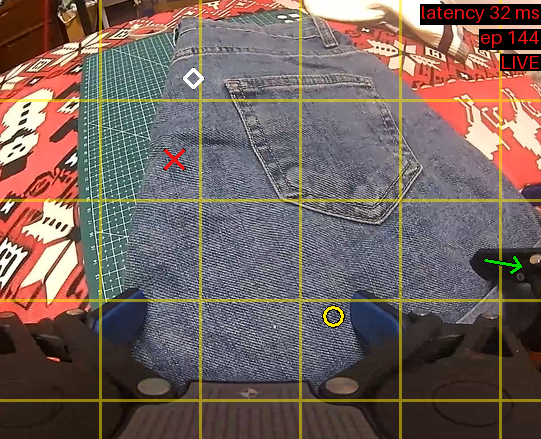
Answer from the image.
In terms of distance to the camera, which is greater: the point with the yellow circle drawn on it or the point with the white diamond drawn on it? the point with the white diamond drawn on it
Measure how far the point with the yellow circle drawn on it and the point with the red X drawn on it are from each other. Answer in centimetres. around 11.9 cm
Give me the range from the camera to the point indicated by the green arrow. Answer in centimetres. around 12.9 cm
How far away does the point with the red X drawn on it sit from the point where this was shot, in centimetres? around 17.2 cm
